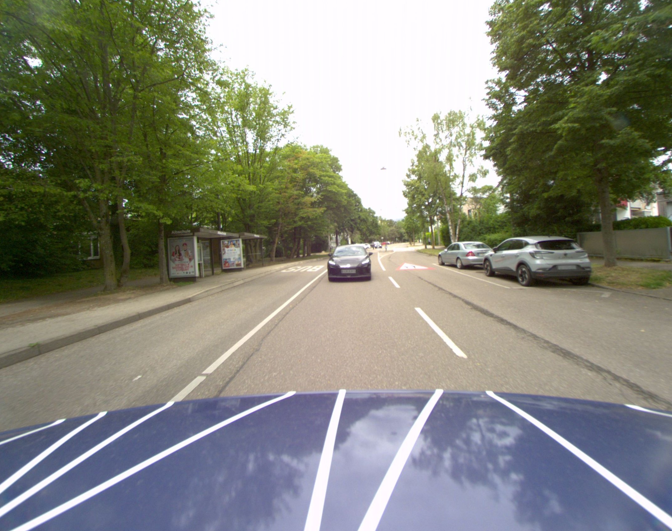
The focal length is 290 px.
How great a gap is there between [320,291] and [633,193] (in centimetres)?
1665

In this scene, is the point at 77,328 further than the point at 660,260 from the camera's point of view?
No

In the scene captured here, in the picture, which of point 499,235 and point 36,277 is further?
point 499,235

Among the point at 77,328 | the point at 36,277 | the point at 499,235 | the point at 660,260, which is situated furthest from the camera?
the point at 499,235

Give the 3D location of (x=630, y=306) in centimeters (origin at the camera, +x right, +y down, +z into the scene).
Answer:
(693, 95, 663)

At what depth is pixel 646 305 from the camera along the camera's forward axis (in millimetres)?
6680

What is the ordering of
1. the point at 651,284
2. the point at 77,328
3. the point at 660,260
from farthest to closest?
1. the point at 660,260
2. the point at 651,284
3. the point at 77,328

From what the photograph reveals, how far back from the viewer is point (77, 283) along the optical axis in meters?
14.8

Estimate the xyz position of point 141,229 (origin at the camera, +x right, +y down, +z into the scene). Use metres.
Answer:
(-13.39, -2.55, 20.11)

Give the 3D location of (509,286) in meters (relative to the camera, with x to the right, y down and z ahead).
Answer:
(6.02, 0.73, 9.84)

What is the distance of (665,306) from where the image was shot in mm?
6515

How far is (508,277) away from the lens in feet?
32.3

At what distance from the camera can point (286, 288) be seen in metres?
11.4

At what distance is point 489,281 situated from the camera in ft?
37.0

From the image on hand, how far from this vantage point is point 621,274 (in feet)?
28.9

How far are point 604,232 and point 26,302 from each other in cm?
2096

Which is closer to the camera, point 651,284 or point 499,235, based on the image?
point 651,284

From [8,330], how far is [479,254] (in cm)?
1594

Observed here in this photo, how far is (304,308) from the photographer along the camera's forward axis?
25.5ft

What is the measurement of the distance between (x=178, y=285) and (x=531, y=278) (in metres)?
13.7

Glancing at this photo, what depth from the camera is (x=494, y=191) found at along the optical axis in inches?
1252

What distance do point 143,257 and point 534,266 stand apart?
913 inches

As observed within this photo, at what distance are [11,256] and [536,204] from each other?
27687 millimetres
